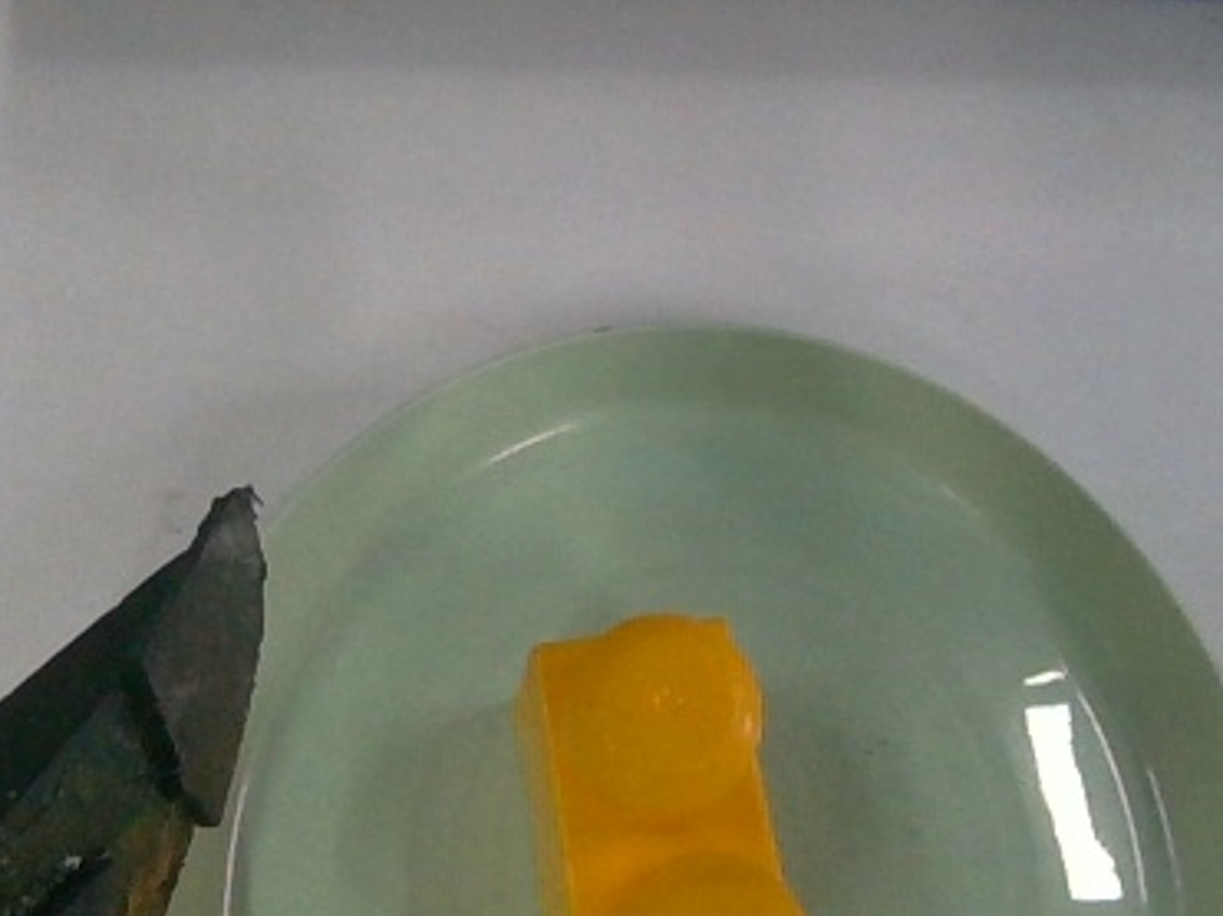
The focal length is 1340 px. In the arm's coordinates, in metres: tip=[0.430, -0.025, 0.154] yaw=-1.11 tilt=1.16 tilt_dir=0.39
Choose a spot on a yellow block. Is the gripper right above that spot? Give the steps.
Yellow block: pixel (677, 858)
Where the gripper would land: (649, 865)
Offset right in the picture ≈ 0.004 m
Offset up in the picture ≈ 0.001 m
Picture right, in the arm's axes = (cos(yaw), sin(yaw)) = (cos(-1.11), sin(-1.11)) = (0.445, -0.896)
Picture up, in the arm's axes = (-sin(yaw), cos(yaw)) = (0.896, 0.445)
Move = offset right * picture right + offset up * picture up = 0.004 * (0.445, -0.896) + 0.001 * (0.896, 0.445) = (0.003, -0.003) m
Target = tip + move = (0.430, -0.025) + (0.003, -0.003) = (0.433, -0.028) m
Distance to move = sqrt(0.003^2 + (-0.003)^2) = 0.004 m
Lined up (within 0.02 m)? 0.004 < 0.02, so yes
